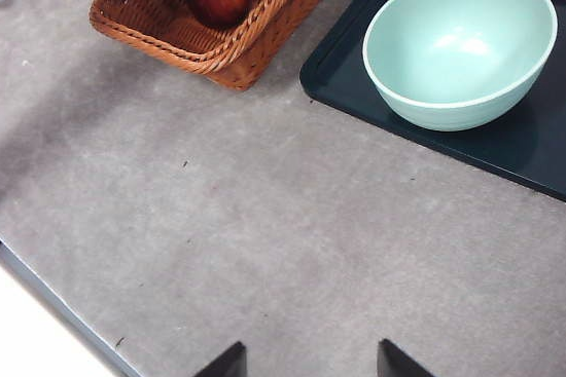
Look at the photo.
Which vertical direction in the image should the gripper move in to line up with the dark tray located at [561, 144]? Up.
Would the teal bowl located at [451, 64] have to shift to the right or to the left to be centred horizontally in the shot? Left.
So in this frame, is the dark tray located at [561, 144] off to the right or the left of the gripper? Right.
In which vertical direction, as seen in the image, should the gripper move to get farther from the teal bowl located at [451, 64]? Down.
